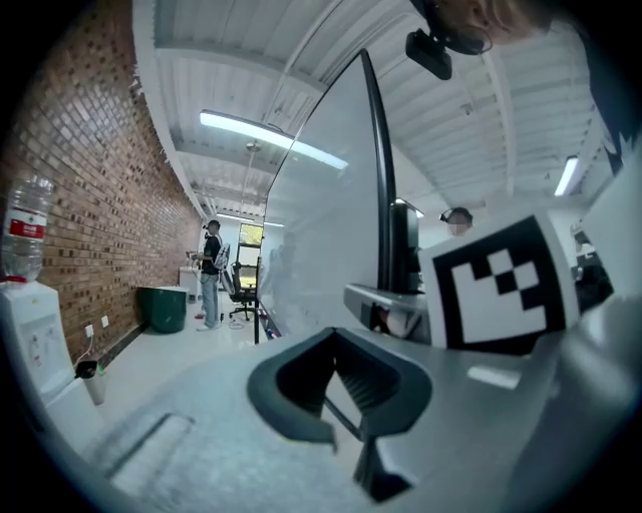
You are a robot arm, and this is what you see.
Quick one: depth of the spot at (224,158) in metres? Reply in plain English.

The camera is 1.63 meters from the spot at (224,158).

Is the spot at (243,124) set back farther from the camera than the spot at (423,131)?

no

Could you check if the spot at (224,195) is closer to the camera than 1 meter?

no

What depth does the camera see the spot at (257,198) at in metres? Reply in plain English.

Its depth is about 2.95 meters.

